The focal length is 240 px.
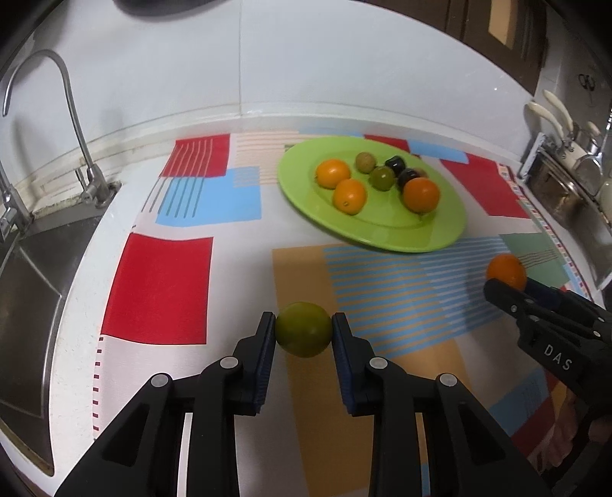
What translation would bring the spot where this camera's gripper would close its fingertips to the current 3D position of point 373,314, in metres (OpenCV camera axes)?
(0.051, 0.005, 0.029)

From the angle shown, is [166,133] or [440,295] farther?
[166,133]

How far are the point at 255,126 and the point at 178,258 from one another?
240 mm

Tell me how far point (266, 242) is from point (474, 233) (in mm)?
243

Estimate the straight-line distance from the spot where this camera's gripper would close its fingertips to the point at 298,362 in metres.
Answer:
0.03

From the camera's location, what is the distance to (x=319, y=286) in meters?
0.17

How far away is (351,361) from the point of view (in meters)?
0.08

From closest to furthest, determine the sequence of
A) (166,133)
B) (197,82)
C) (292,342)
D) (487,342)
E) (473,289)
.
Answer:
(292,342), (487,342), (473,289), (197,82), (166,133)

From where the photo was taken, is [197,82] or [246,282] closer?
[246,282]

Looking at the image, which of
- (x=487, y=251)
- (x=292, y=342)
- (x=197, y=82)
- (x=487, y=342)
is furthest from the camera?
(x=197, y=82)

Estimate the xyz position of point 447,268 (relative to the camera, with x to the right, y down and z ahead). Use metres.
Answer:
(0.136, 0.009, 0.192)

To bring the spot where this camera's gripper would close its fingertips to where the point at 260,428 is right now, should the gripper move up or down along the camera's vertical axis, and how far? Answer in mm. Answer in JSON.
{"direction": "down", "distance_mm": 62}

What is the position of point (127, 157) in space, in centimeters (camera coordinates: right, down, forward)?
(-29.2, -17.0, 28.2)

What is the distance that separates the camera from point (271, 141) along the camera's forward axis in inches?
11.96

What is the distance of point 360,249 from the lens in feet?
0.65

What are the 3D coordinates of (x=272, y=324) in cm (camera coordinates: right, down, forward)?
(-1.5, 3.1, 11.0)

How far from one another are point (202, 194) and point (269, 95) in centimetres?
19.0

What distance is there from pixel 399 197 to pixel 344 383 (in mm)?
227

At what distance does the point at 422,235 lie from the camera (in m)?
0.20

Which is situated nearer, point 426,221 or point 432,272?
point 432,272

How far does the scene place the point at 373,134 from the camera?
34.0 centimetres

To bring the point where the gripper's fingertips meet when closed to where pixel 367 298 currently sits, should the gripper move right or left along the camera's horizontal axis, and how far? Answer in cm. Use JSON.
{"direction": "right", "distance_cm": 4.7}

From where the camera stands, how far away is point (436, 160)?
0.35 m

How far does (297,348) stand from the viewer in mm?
107

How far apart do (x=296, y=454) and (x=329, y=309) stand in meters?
0.10

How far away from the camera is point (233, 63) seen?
23.2cm

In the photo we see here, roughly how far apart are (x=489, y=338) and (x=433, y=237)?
10.7 cm
